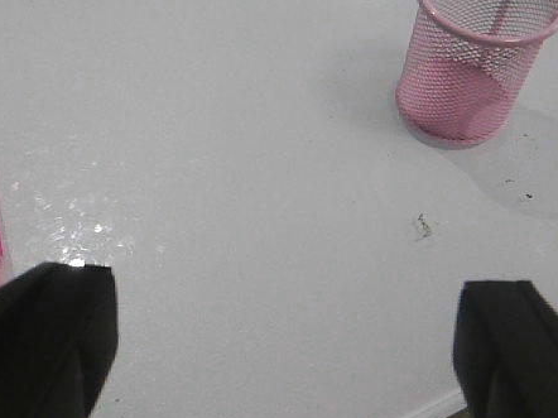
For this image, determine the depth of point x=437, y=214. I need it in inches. 15.6 in.
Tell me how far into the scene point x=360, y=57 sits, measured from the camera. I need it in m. 0.472 m.
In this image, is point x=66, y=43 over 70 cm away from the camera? No.
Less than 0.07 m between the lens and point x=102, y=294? No.
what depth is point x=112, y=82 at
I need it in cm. 45.4 cm.
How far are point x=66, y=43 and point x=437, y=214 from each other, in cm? 30.5 cm.
